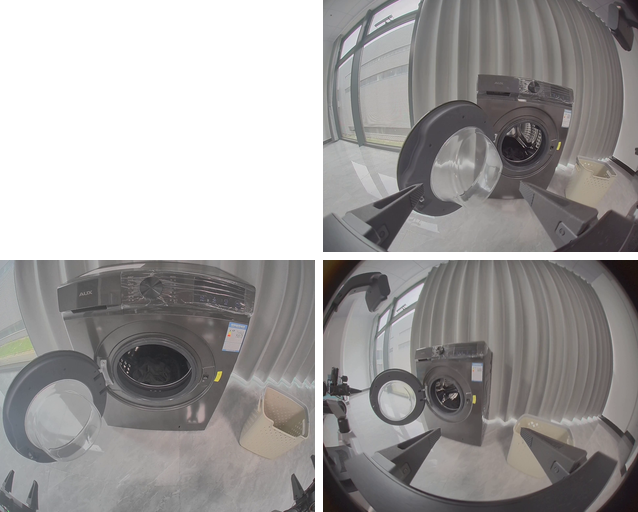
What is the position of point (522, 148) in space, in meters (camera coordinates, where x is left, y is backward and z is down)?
(-0.373, -0.848, 0.187)

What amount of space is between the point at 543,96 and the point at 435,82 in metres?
0.844

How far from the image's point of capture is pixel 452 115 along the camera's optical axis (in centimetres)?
26.5

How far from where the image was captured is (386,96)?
109.9 centimetres

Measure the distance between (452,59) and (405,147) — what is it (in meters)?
0.914

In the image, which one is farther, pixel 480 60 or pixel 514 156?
pixel 480 60

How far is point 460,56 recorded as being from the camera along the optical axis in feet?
2.632

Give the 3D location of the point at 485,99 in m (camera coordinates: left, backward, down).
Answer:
(-0.028, -0.511, -0.135)

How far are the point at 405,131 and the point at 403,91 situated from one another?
57.8cm

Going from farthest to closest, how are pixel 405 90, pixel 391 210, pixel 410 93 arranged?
pixel 405 90, pixel 410 93, pixel 391 210

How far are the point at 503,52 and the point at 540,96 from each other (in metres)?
0.637

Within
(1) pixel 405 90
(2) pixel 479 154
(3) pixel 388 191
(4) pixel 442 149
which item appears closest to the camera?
(4) pixel 442 149

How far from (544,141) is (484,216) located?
0.618 metres

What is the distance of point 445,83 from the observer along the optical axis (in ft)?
2.906

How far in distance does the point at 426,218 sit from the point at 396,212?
2.353 ft

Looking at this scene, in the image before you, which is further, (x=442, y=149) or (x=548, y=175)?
(x=548, y=175)

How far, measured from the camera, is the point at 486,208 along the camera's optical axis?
588 millimetres

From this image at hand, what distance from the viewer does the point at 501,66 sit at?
86.2 centimetres

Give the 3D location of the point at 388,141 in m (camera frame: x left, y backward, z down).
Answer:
(1.574, -1.299, 0.250)

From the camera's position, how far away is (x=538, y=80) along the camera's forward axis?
88.9cm

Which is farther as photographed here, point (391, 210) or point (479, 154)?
point (479, 154)

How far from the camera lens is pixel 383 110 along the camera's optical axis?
3.787ft

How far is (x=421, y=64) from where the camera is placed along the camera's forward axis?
811 millimetres
